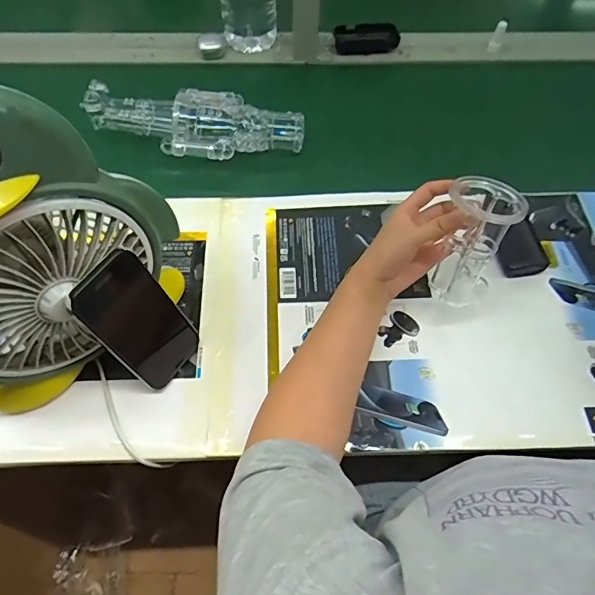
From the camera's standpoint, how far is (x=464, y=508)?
0.29 meters

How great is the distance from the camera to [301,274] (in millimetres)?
571

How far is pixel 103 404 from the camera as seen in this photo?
483 mm

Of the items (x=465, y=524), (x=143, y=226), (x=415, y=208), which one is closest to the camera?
(x=465, y=524)

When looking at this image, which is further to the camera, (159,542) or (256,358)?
(159,542)

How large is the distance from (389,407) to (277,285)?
193 mm

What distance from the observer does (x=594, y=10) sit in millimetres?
1432

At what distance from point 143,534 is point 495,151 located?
39.50 inches

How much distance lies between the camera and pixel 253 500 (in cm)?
35.1

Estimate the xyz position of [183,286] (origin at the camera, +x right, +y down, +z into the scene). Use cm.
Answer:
(-13.5, -1.3, 55.1)

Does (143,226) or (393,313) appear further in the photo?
(393,313)

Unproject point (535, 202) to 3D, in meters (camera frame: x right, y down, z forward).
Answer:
(0.317, -0.127, 0.620)

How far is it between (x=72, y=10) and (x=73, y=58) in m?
0.34

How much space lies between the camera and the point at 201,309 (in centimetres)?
54.9

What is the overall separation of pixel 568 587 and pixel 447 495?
0.11 m

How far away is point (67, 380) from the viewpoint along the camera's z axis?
0.49 meters

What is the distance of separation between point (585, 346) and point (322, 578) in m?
0.43

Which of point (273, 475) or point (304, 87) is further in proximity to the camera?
point (304, 87)

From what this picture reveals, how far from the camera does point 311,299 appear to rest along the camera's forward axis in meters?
0.55

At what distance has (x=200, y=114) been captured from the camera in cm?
64.0

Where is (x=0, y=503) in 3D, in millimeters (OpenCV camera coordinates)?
(-465, 323, 730)

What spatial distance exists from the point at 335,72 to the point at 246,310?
47.9 centimetres

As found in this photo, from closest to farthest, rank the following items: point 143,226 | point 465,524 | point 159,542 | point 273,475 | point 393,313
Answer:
point 465,524 < point 273,475 < point 143,226 < point 393,313 < point 159,542
